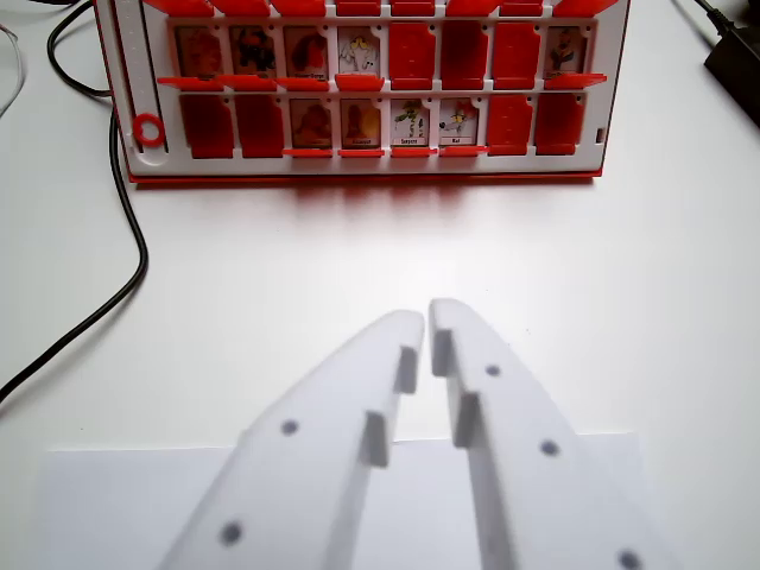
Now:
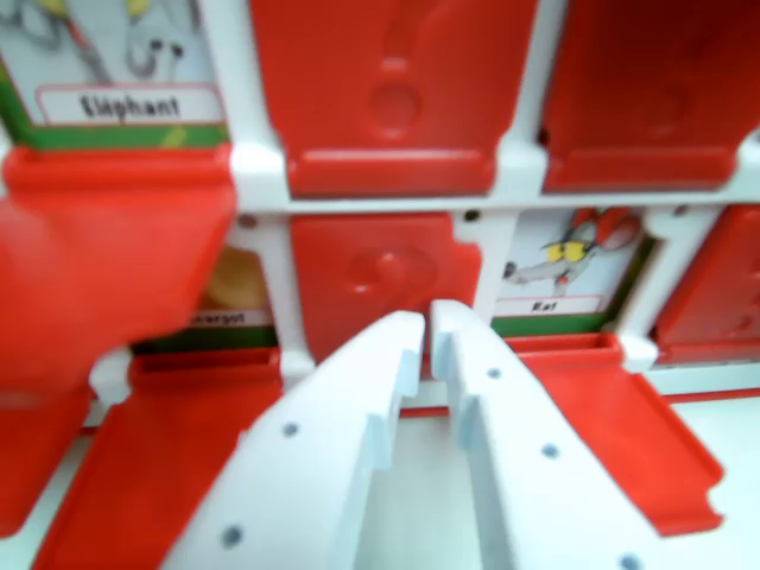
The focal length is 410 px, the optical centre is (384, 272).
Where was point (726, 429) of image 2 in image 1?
[525, 195]
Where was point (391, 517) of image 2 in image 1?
[408, 213]
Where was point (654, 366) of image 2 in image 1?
[484, 157]
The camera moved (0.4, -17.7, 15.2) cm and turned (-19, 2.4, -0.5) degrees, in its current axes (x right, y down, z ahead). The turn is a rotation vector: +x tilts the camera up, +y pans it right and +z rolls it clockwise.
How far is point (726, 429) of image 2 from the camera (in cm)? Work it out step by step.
In image 1: (525, 195)
Lens distortion: small
Without the rotation = (525, 195) rotated by (19, -2.4, 0.5) degrees = (524, 43)
Disparity in y = 43 - 429 = -386 px
Pixels from centre = 43 - 272 = -229 px
Depth = (focal length · move down - pixels from centre · move ahead) / disparity = (410 · (-17.7) - (-229) · 15.2) / (-386) = (-7257 - (-3480.8)) / (-386) = -3776.2 / (-386) = 9.8 cm
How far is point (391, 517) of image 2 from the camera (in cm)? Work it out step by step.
In image 1: (408, 213)
Lens distortion: small
Without the rotation = (408, 213) rotated by (19, -2.4, 0.5) degrees = (394, 62)
Disparity in y = 62 - 517 = -455 px
Pixels from centre = 62 - 272 = -210 px
Depth = (focal length · move down - pixels from centre · move ahead) / disparity = (410 · (-17.7) - (-210) · 15.2) / (-455) = (-7257 - (-3192)) / (-455) = -4065 / (-455) = 8.9 cm
